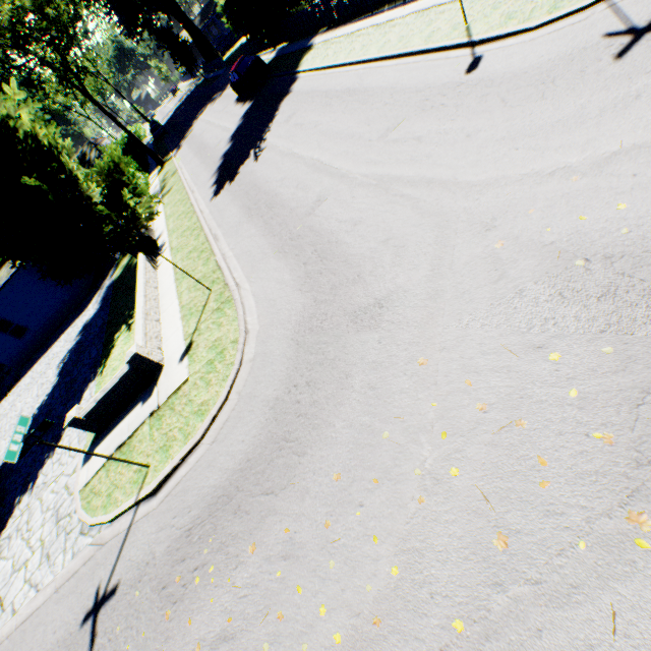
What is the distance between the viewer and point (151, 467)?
23.1ft

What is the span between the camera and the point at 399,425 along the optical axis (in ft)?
14.2

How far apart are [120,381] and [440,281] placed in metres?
8.58

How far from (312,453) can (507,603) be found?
276 cm

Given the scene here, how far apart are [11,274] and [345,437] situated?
2369cm

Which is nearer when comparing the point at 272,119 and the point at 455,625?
the point at 455,625

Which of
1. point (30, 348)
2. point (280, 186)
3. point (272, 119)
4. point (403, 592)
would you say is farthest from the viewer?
point (30, 348)

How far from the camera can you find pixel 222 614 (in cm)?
446

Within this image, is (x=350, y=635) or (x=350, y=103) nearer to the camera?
(x=350, y=635)

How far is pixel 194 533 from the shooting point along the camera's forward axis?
5.50 m

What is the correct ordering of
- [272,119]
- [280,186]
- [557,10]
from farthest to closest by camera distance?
[272,119], [280,186], [557,10]

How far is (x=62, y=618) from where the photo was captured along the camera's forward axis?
6340mm

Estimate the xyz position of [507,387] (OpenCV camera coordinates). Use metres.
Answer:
(2.13, 0.72, 3.82)

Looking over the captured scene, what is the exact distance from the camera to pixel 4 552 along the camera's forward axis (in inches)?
361

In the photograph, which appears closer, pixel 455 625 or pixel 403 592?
pixel 455 625

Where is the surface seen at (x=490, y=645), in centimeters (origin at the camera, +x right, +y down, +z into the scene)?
(145, 281, 286)

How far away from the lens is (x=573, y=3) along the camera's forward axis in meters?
6.61

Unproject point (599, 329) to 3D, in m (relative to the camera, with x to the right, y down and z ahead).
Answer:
(3.01, 0.04, 3.57)

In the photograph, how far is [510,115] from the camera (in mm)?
6141

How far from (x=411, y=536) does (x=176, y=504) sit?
4649 mm

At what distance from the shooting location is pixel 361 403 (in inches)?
191

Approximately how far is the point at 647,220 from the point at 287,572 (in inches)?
244

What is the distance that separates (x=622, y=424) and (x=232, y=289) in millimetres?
8281
